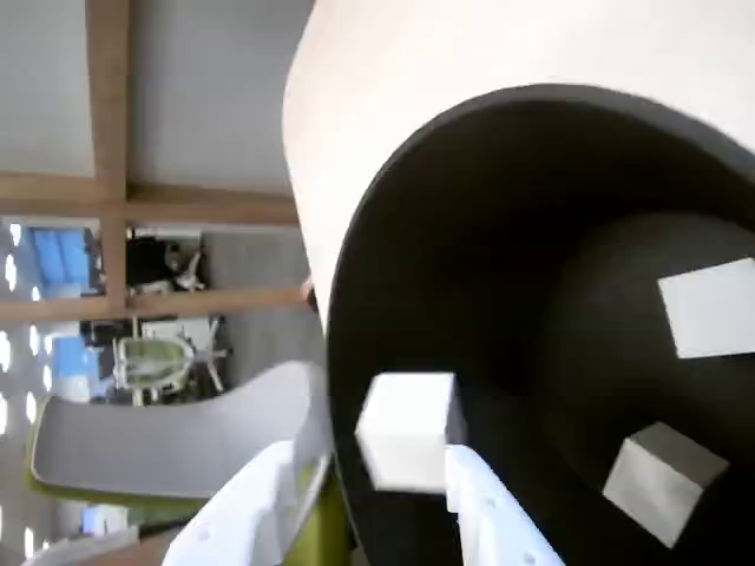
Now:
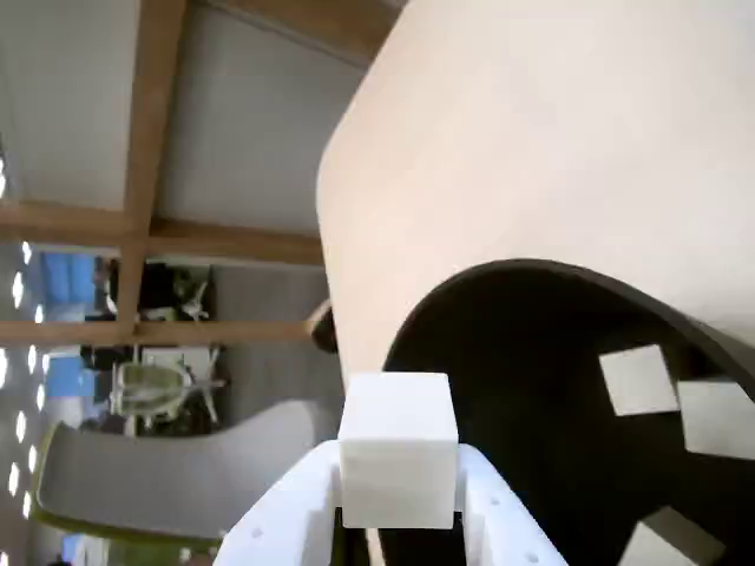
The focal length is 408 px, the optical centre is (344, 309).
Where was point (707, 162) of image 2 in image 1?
out of view
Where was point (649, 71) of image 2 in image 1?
out of view
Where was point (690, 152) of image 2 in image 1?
out of view
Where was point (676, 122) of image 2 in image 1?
out of view
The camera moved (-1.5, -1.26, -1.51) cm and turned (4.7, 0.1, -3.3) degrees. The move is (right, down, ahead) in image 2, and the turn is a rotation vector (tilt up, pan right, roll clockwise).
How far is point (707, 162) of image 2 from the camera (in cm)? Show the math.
In image 1: out of view, so can't triangulate
Depth: about 15.4 cm
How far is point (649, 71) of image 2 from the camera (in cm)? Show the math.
In image 1: out of view, so can't triangulate
Depth: about 17.4 cm
